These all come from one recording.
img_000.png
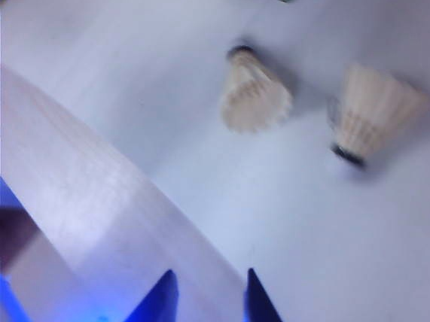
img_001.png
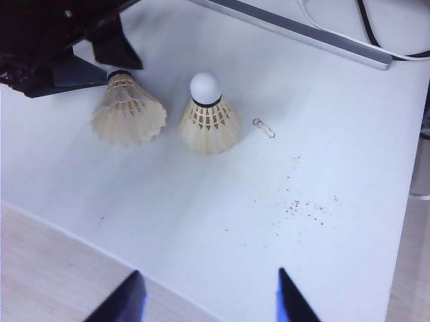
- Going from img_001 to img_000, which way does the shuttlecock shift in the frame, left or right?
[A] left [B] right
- [B]
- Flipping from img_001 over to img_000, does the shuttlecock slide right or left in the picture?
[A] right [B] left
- [A]
